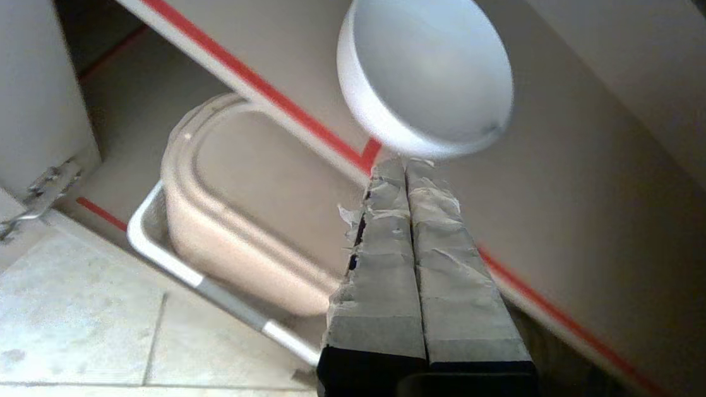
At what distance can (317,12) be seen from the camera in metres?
0.277

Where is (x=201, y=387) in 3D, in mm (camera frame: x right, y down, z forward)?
(-229, 288, 632)

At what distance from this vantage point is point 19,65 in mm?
288

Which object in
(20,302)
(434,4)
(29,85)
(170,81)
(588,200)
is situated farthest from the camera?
(170,81)

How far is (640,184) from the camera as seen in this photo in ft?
1.302

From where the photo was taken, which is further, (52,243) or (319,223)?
(52,243)

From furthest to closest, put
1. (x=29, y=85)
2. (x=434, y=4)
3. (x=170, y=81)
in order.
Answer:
1. (x=170, y=81)
2. (x=29, y=85)
3. (x=434, y=4)

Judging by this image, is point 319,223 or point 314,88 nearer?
point 314,88

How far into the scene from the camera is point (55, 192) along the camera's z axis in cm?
46.4

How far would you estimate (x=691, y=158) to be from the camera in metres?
0.429

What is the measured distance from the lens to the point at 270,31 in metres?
0.258

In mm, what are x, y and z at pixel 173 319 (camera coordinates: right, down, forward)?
(-274, 185, 638)

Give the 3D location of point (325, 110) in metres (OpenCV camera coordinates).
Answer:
(-0.017, -0.056, 0.265)

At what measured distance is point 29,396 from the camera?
549 millimetres

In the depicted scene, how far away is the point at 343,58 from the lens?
223 millimetres

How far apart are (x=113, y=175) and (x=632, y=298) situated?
636 millimetres

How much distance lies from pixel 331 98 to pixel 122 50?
528 millimetres

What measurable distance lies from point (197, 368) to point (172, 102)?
41.1 cm

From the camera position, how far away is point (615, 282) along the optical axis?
0.348 m

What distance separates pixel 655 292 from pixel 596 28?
0.253 meters

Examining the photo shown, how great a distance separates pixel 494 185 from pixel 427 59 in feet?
0.366

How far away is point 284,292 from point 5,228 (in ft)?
0.999

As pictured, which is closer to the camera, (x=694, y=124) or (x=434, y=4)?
(x=434, y=4)
